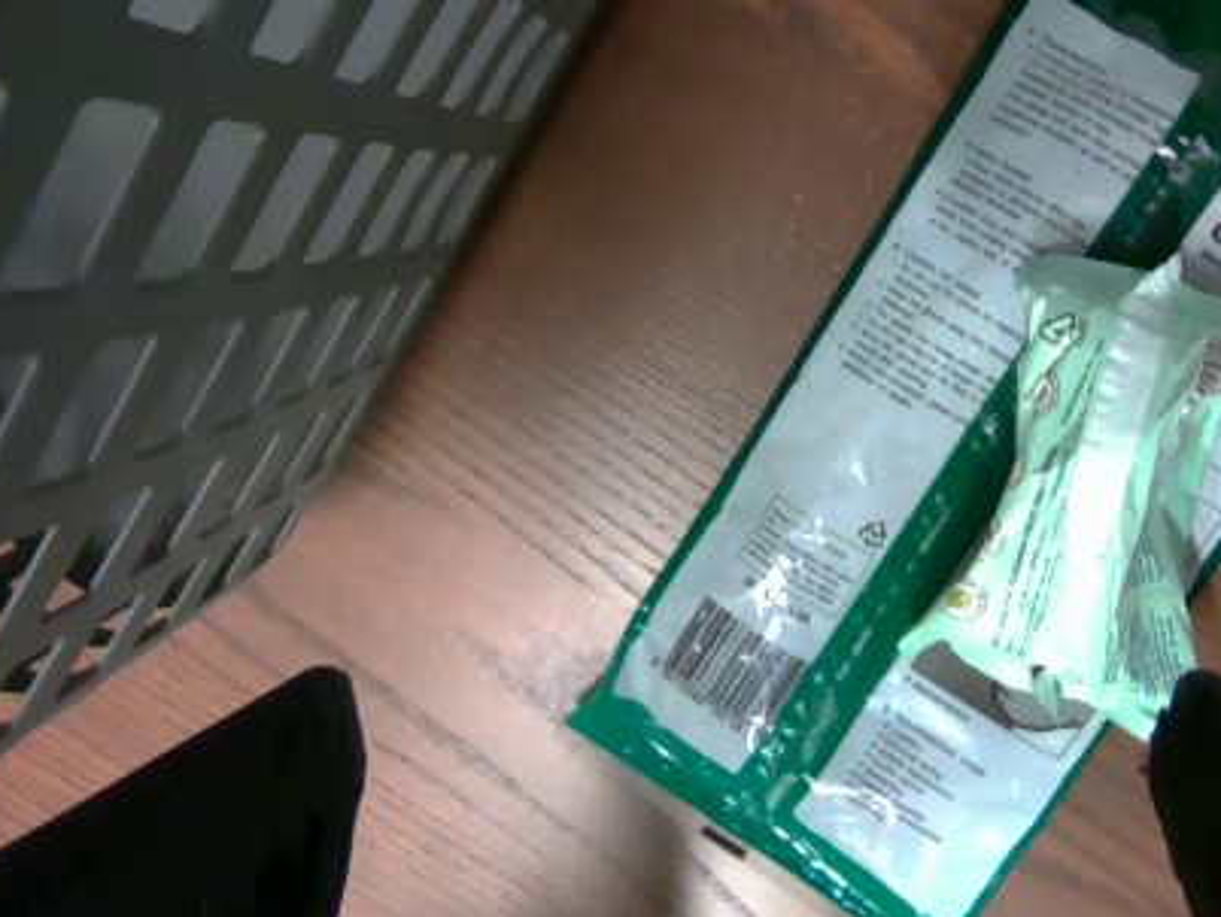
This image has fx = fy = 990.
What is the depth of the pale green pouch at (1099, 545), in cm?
25.9
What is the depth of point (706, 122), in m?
0.29
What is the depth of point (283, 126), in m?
0.15
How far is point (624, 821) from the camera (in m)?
0.32
